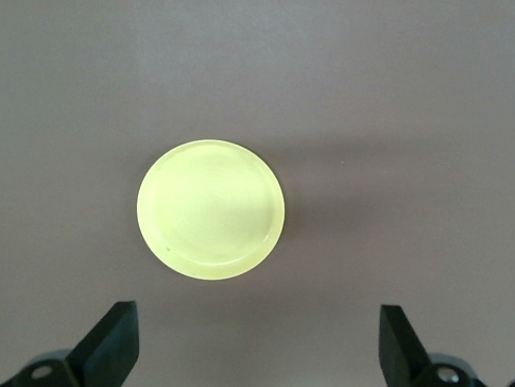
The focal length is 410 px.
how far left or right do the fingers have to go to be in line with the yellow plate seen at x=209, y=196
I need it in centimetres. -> 8.8 cm left or so.
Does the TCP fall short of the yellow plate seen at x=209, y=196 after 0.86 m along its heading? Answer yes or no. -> No.
